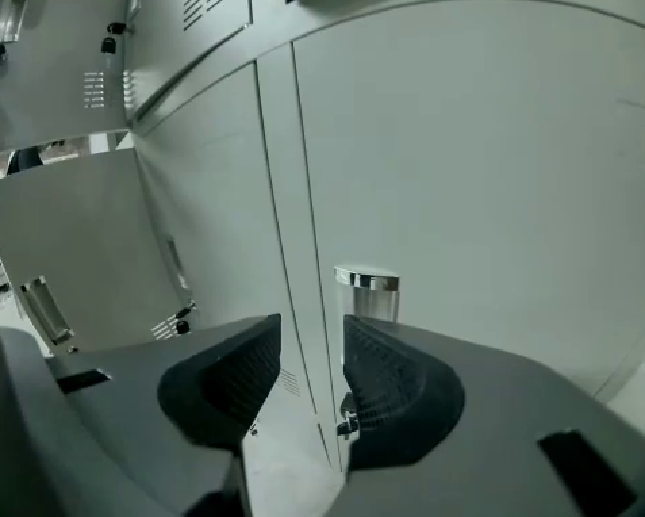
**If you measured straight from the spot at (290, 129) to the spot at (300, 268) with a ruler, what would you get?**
9.7 cm

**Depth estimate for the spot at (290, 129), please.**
10.6 cm

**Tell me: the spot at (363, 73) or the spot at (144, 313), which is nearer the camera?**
the spot at (363, 73)

